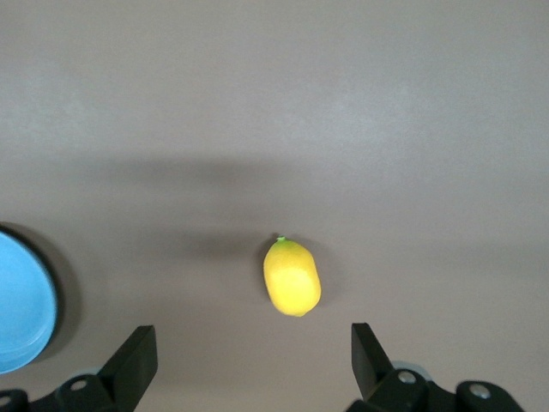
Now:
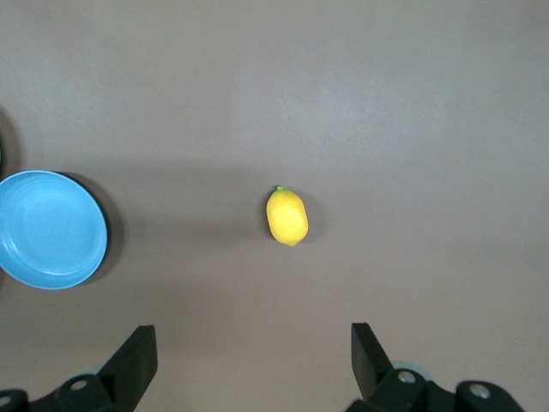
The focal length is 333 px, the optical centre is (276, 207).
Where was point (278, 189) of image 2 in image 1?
[279, 240]
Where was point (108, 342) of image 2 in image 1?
out of view
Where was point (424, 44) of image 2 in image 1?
[475, 34]
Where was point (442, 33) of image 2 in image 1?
[501, 18]
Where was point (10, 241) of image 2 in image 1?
out of view
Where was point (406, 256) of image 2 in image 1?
[453, 320]
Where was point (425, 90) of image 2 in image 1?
[477, 98]
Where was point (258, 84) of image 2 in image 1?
[247, 99]
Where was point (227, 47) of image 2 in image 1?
[204, 51]
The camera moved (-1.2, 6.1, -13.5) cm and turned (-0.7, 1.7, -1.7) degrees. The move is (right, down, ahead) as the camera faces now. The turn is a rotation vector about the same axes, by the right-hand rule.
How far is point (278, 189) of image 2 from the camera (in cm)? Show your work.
In image 1: (279, 240)
Lens distortion: small
Without the rotation = (279, 240) rotated by (0.7, -1.7, 1.7) degrees = (268, 236)
Shift in y = 236 − 189 = 47 px
Pixels from centre = 236 − 207 = 29 px
Depth = (focal length × move down − pixels from centre × move ahead) ÷ shift = (333 × 6.1 − 29 × (-13.5)) ÷ 47 = (2031.3 − (-391.5)) ÷ 47 = 2422.8 ÷ 47 = 51.5 cm
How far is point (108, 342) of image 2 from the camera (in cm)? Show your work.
In image 1: out of view, so can't triangulate
Depth by eye ≈ 59.5 cm
